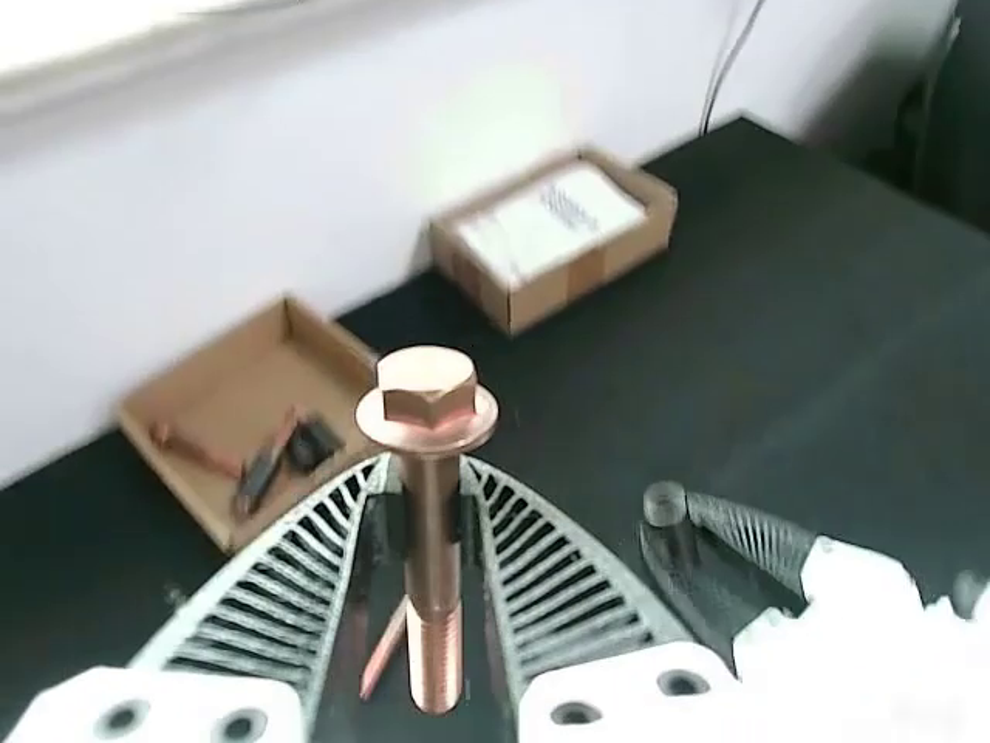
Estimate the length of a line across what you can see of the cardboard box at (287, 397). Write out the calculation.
True size: about 16.0 cm
Edges: (167, 484), (363, 343)
Size in the image = sqrt((363 - 167)^2 + (484 - 343)^2) = 241 px
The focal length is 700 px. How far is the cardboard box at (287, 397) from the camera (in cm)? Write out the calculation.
Distance from the camera = focal length * true size / size in the image = 700 * 16.0 / 241 = 46.5 cm
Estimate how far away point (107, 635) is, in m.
0.396
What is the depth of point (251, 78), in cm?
43.6
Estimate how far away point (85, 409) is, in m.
0.507
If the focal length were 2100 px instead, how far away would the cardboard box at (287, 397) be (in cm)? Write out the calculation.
Distance from the camera = focal length * true size / size in the image = 2100 * 16.0 / 241 = 139.4 cm
